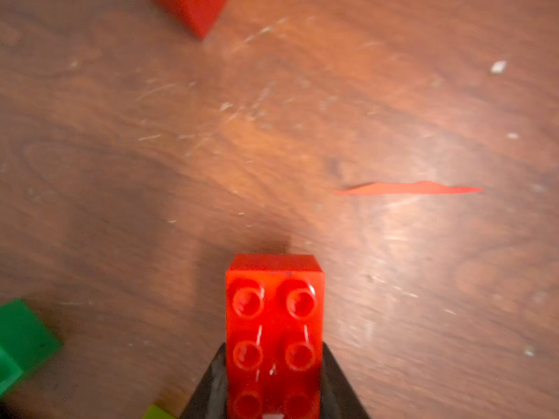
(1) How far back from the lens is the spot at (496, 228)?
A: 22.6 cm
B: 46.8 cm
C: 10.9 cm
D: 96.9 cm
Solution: C
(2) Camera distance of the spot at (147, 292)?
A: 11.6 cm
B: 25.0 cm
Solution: A
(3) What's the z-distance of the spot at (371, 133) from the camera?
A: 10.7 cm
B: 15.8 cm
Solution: A
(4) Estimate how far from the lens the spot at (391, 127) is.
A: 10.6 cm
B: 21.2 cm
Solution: A
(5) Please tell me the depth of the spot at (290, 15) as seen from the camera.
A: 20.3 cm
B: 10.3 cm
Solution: B
